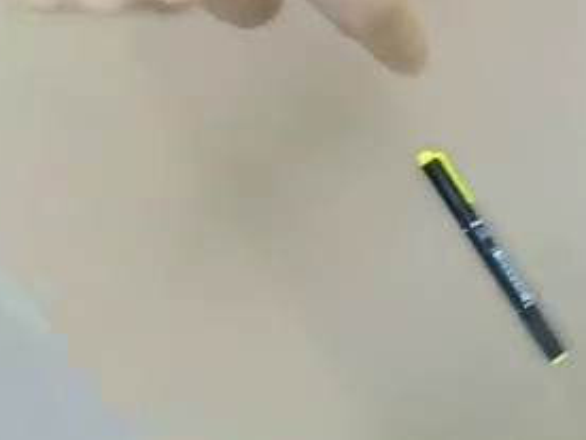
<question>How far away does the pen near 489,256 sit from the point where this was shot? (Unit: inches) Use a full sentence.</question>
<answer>Relative to the camera, the pen near 489,256 sits at a depth of 15.6 inches.</answer>
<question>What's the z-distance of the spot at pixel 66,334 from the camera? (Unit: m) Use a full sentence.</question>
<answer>The camera sees the spot at pixel 66,334 at a depth of 0.492 metres.</answer>
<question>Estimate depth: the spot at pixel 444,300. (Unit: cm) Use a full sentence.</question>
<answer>In camera coordinates, the spot at pixel 444,300 has a depth of 41.0 centimetres.</answer>
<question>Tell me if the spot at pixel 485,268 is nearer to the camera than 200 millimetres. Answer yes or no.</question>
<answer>no</answer>
